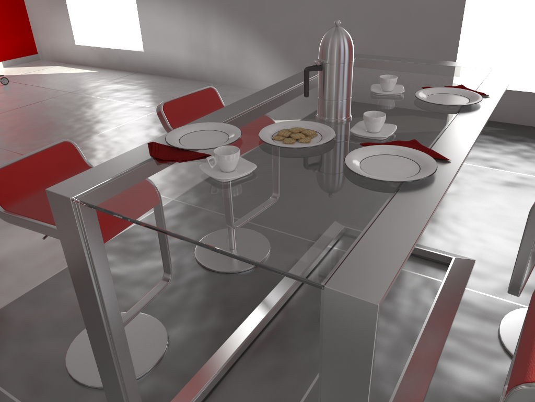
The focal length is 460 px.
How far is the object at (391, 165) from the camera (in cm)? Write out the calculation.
Endpoints: (344, 159), (437, 167)
Physical size ≈ 22.2 cm
Size in pixels = √((437 - 344)² + (167 - 159)²) = 93 px
Depth = focal length × physical size / size in pixels = 460 × 22.2 / 93 = 109.8 cm
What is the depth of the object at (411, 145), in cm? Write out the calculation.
Endpoints: (361, 143), (449, 159)
Physical size ≈ 23.5 cm
Size in pixels = √((449 - 361)² + (159 - 143)²) = 89 px
Depth = focal length × physical size / size in pixels = 460 × 23.5 / 89 = 121.5 cm
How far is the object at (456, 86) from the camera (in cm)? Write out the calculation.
Endpoints: (422, 86), (489, 96)
Physical size ≈ 24.3 cm
Size in pixels = √((489 - 422)² + (96 - 86)²) = 68 px
Depth = focal length × physical size / size in pixels = 460 × 24.3 / 68 = 164.4 cm
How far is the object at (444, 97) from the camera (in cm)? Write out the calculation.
Endpoints: (415, 96), (481, 96)
Physical size ≈ 22.4 cm
Size in pixels = 481 - 415 = 66 px
Depth = focal length × physical size / size in pixels = 460 × 22.4 / 66 = 156.1 cm
